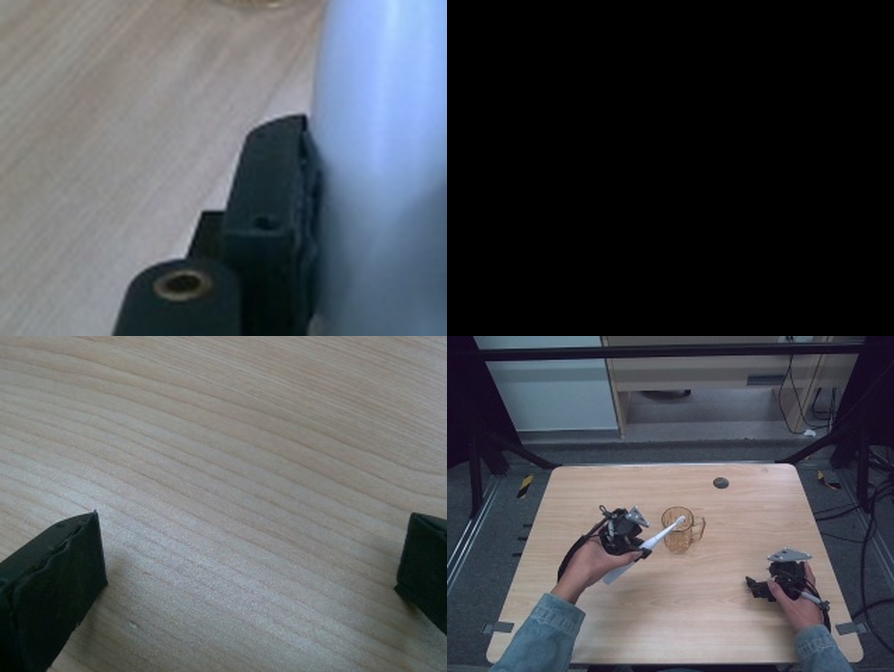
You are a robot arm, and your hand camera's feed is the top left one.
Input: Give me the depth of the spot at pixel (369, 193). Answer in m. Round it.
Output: 0.09 m
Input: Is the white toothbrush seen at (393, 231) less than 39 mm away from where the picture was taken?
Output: no
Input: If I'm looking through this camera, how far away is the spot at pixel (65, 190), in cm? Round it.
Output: 22 cm
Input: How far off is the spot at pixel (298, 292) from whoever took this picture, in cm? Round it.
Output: 8 cm
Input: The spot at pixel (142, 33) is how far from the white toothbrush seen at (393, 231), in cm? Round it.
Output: 15 cm
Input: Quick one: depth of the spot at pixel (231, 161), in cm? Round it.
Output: 21 cm
